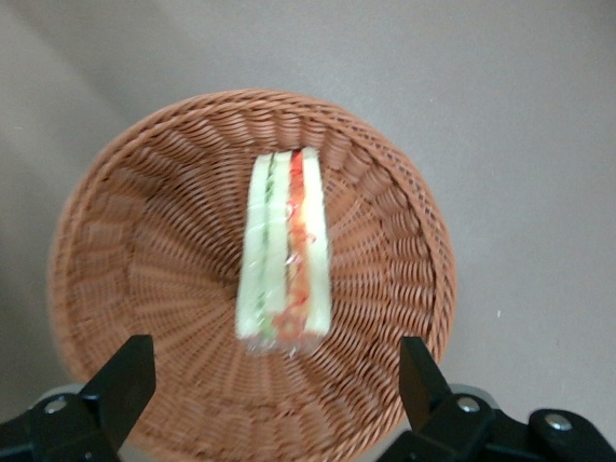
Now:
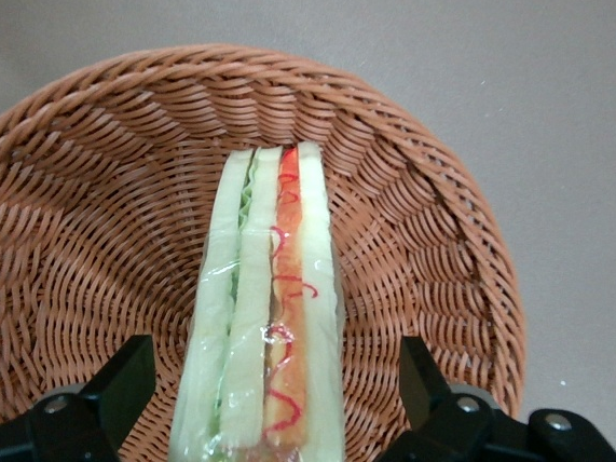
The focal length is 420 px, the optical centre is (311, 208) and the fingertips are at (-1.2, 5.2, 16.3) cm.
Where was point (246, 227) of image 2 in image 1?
[271, 203]
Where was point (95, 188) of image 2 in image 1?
[166, 183]
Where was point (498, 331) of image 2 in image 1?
[437, 269]
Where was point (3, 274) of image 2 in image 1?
[109, 242]
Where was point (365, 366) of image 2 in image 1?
[353, 300]
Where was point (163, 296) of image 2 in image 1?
[214, 255]
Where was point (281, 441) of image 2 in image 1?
[296, 312]
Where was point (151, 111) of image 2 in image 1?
[206, 131]
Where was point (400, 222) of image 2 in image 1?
[374, 200]
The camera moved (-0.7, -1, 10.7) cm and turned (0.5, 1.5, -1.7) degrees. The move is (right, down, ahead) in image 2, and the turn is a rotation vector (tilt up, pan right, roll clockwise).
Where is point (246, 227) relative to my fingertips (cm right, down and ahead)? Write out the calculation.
Match in image 1: (271, 203)
Lens distortion: small
With the camera's turn undone = (271, 203) rotated by (-0.5, -1.5, 1.7) degrees = (260, 205)
Shift in y = 205 - 227 = -22 px
Pixels from centre = 205 - 208 = -3 px
Depth = (focal length * move down - pixels from centre * move ahead) / shift = (420 * (-1) - (-3) * 10.7) / (-22) = (-420 - (-32.1)) / (-22) = -387.9 / (-22) = 17.6 cm
Right of the camera = (x - centre x) * depth / focal length = (246 - 311) * 17.6 / 420 = -2.7 cm
Down from the camera = (y - centre y) * depth / focal length = (227 - 208) * 17.6 / 420 = 0.8 cm
Offset = (right, down, depth) - fingertips = (-2.7, 0.8, 17.6) - (-1.2, 5.2, 16.3) = (-1.5, -4.4, 1.3) cm
Between the fingers? no
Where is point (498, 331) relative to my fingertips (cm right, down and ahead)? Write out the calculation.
Match in image 1: (437, 269)
Lens distortion: small
With the camera's turn undone = (437, 269) rotated by (-0.5, -1.5, 1.7) degrees = (423, 276)
Shift in x = 423 - 498 = -75 px
Pixels from centre = 423 - 311 = 112 px
Depth = (focal length * move right - pixels from centre * move ahead) / shift = (420 * (-0.7) - 112 * 10.7) / (-75) = (-294 - 1198.4) / (-75) = -1492.4 / (-75) = 19.9 cm
Right of the camera: about 9.0 cm
Down from the camera: about 5.9 cm
Offset = (right, down, depth) - fingertips = (9.0, 5.9, 19.9) - (-1.2, 5.2, 16.3) = (10.2, 0.7, 3.6) cm
Between the fingers? no
